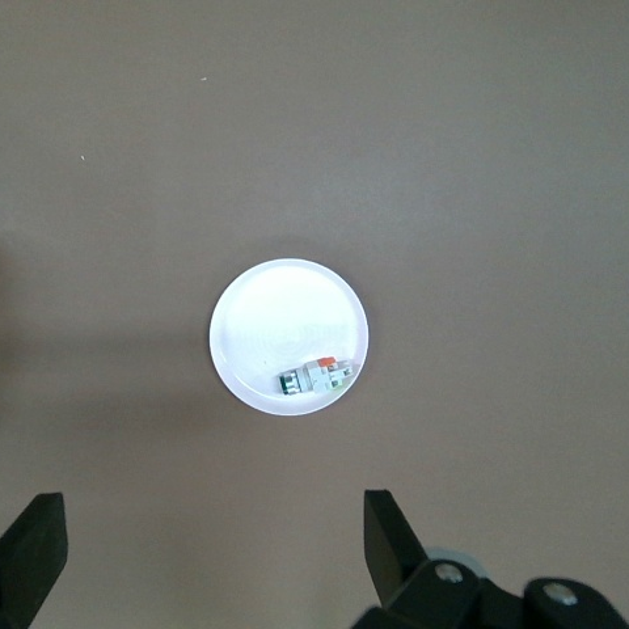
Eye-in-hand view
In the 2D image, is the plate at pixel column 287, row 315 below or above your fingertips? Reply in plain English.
In the 2D image, the plate at pixel column 287, row 315 is above the fingertips.

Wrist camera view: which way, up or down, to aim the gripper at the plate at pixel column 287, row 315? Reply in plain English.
That's a move up.

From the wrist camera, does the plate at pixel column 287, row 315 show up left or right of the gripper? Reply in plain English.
The plate at pixel column 287, row 315? right.

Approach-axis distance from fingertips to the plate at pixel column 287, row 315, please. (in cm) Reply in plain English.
It's 44.2 centimeters.

